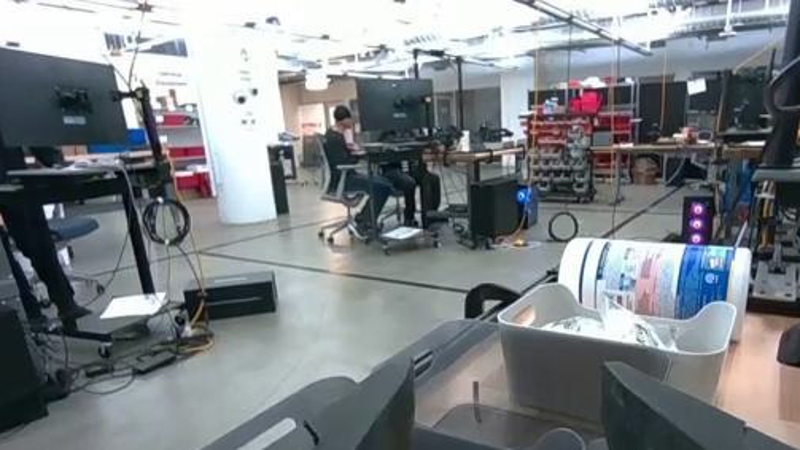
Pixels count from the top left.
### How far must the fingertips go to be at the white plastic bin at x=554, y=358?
26.9 cm

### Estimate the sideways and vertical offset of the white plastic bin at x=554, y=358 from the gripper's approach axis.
right 5.6 cm / down 11.6 cm

